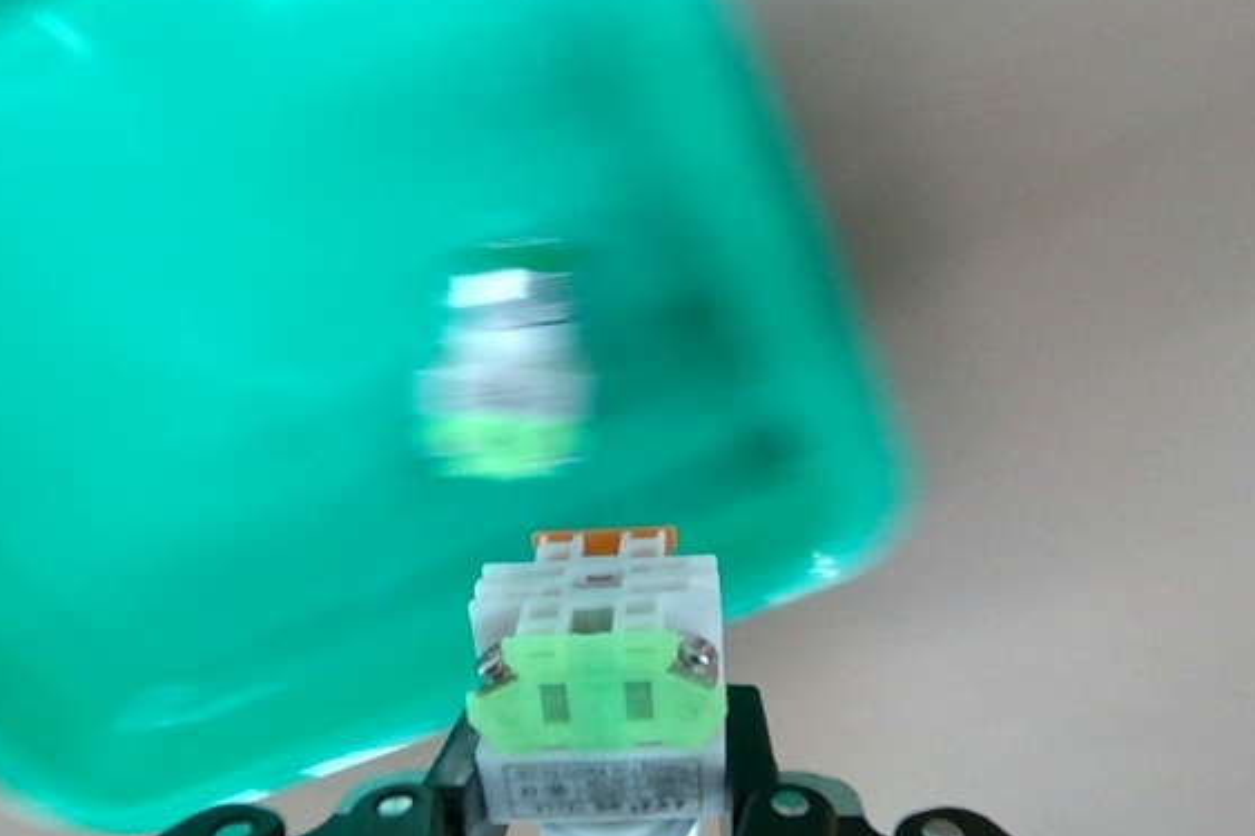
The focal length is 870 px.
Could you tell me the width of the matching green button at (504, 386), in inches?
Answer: 2.1 inches
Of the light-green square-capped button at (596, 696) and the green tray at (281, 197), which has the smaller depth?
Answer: the light-green square-capped button
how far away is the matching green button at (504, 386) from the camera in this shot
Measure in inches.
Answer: 10.5 inches
